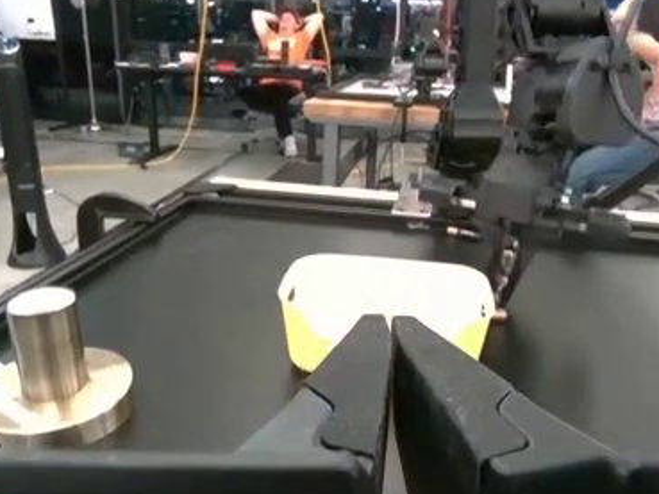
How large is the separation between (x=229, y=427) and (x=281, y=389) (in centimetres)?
6.0

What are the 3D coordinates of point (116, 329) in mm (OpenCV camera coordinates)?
(-204, 79, 558)

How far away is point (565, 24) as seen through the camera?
464mm

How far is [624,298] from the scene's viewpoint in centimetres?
65.8

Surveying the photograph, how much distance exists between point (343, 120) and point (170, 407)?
2109mm

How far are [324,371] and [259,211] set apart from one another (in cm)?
87.2

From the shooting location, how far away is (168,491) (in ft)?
0.12

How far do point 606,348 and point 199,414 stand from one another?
1.244 ft

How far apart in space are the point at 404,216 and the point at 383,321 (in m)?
0.79

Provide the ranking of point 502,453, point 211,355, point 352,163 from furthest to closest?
point 352,163 > point 211,355 > point 502,453

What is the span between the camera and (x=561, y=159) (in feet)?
1.60

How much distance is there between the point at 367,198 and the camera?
938mm

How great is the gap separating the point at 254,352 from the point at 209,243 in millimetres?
296

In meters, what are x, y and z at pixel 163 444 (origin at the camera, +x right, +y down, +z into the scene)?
(-0.115, 0.137, 0.401)

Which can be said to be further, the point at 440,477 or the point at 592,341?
the point at 592,341

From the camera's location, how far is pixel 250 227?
0.86 metres

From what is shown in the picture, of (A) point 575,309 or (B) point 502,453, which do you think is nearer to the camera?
(B) point 502,453

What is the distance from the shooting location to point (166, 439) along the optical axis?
15.95 inches

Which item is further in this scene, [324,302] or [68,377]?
[324,302]

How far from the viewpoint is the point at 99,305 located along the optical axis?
602 mm

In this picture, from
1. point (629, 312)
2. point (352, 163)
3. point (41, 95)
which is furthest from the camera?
point (41, 95)

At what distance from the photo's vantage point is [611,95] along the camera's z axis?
1.359 ft

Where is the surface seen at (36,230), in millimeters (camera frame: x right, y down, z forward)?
(-1523, -84, 3014)
